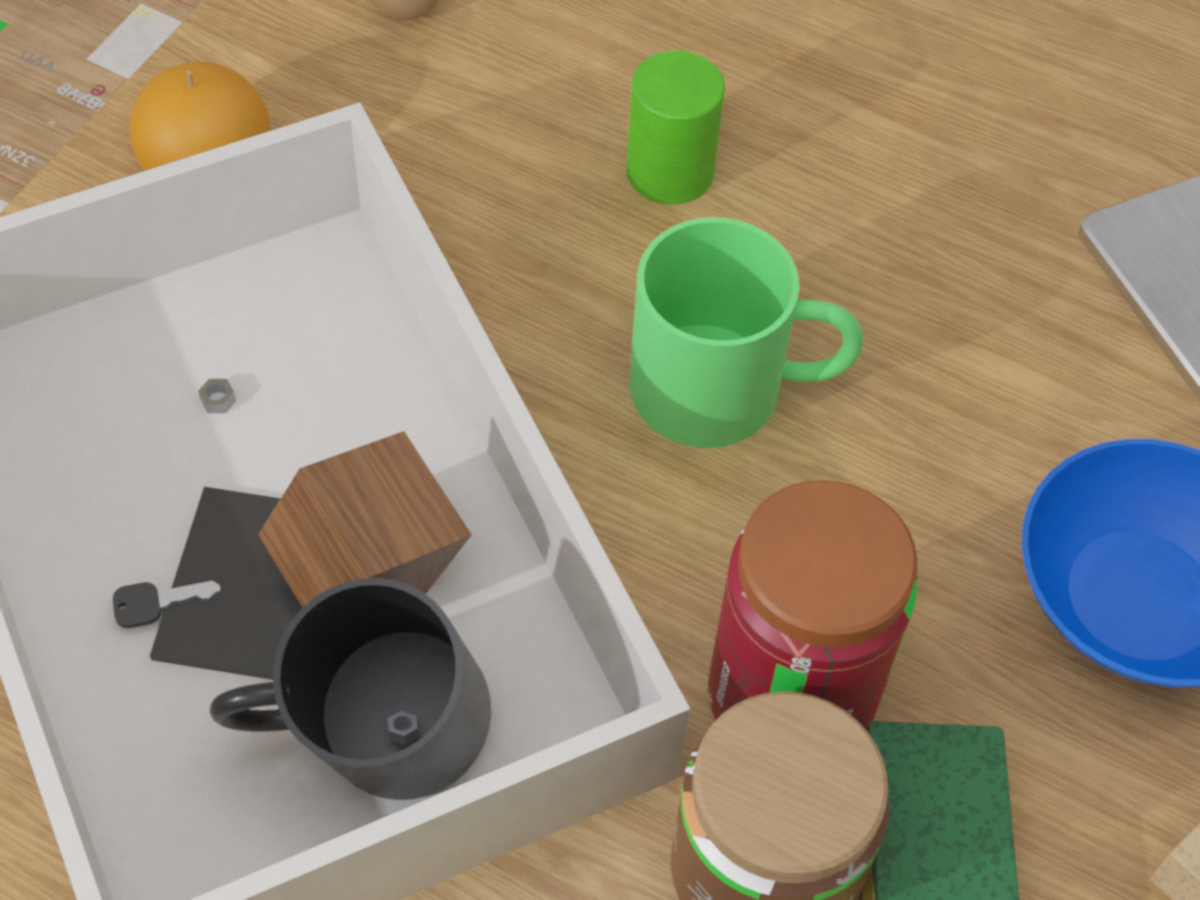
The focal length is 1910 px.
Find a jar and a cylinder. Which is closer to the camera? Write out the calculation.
Jar: pixel (815, 600), depth ≈ 77.4 cm
Cylinder: pixel (674, 126), depth ≈ 100.8 cm
Compare the depths: 77.4 < 100.8
Answer: jar
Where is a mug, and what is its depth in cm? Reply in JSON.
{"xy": [368, 680], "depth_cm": 87.8}
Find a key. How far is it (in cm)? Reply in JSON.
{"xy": [154, 600], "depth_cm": 90.5}
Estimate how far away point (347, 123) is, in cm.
99.0
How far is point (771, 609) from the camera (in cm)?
77.3
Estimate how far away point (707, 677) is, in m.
0.905
